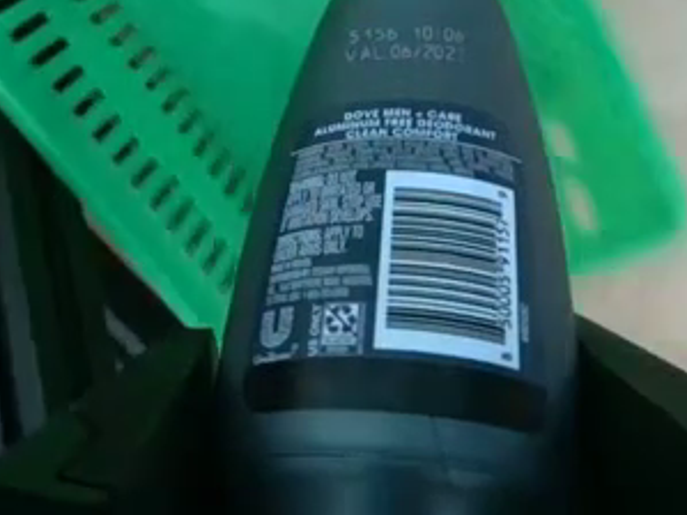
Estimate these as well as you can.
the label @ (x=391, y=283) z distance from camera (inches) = 3.0
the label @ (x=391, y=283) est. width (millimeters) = 27
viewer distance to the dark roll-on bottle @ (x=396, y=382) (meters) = 0.072
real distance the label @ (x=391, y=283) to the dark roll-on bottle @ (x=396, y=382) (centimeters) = 1.0
